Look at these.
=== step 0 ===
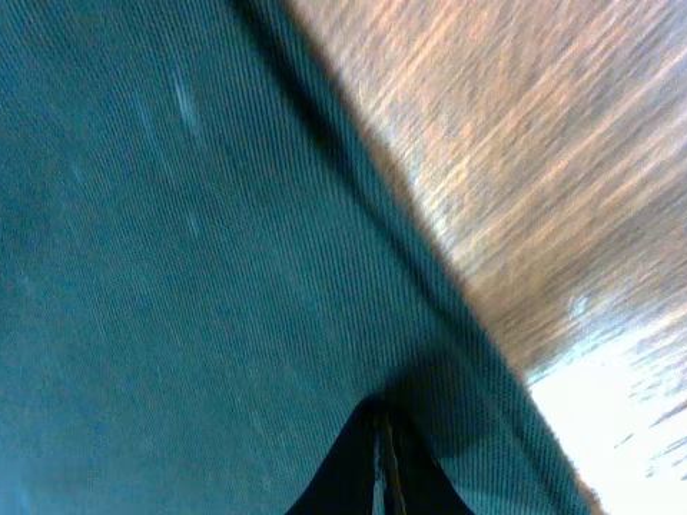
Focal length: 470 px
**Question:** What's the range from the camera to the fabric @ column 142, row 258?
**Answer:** The depth is 10.1 cm.

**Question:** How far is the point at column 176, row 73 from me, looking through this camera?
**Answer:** Maybe 8.0 cm.

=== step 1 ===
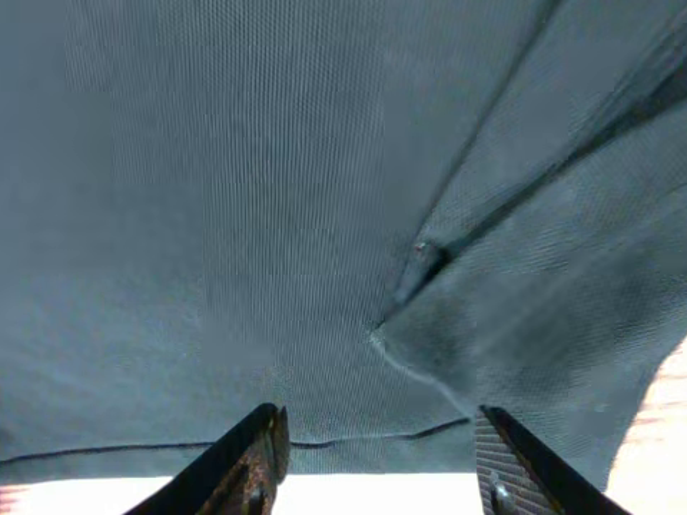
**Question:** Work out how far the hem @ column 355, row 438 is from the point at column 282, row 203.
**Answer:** Looks like 8.2 cm.

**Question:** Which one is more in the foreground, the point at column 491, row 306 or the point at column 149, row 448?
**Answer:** The point at column 491, row 306.

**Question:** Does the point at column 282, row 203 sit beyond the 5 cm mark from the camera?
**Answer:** yes

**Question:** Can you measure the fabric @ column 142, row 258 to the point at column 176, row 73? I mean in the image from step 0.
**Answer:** About 4.0 cm, straight-line.

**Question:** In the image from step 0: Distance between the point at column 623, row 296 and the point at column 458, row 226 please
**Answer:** My estimate is 2.8 cm.

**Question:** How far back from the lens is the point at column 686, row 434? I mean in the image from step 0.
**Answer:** The camera is 7.4 cm from the point at column 686, row 434.

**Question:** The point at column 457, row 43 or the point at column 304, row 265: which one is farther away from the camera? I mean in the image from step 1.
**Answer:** The point at column 304, row 265 is further.

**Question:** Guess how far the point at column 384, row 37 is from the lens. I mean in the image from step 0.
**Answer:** The point at column 384, row 37 sits about 6.6 cm away.

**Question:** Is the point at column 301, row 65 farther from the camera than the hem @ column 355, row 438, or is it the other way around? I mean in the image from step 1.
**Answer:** The hem @ column 355, row 438 is further.

